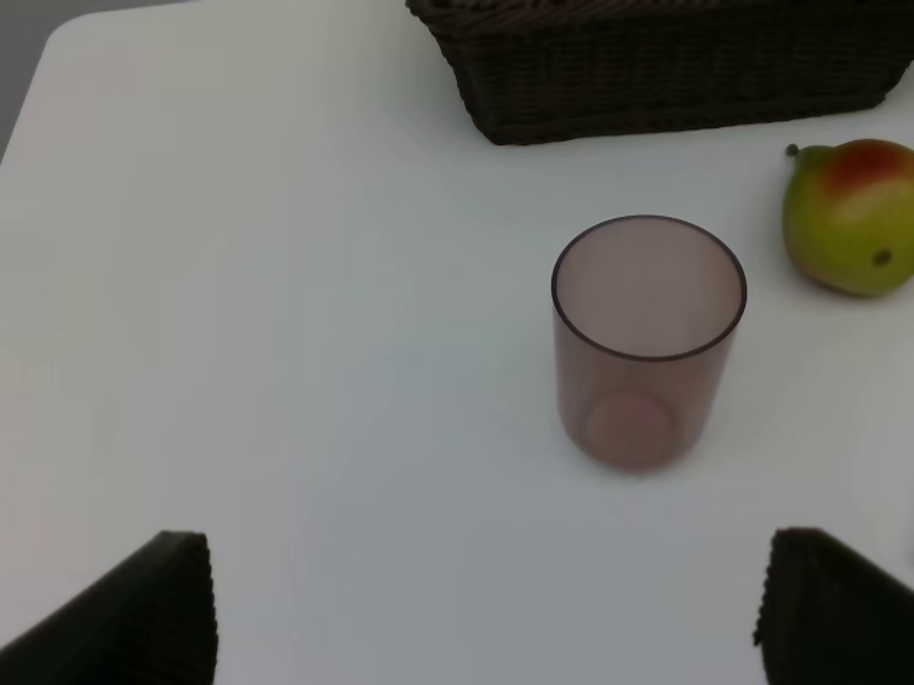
Input: Which side of the mango at pixel [853, 216], right or left in the image, would need padding to protect it from a sideways knock against the cup at pixel [650, 340]?
Output: left
Input: In photo terms, if a rope tied to the cup at pixel [650, 340] is pulled leftwards, does the cup at pixel [650, 340] move toward the centre or away from the centre?
Output: toward the centre
Input: Sorting the mango at pixel [853, 216] and the cup at pixel [650, 340] by pixel row counted from the top, largest first, which ends up first in the list: the mango at pixel [853, 216] or the cup at pixel [650, 340]?
Output: the cup
Input: In photo terms, if a rope tied to the mango at pixel [853, 216] is pulled rightwards, does the mango at pixel [853, 216] move away from the centre or toward the centre?
Output: away from the centre
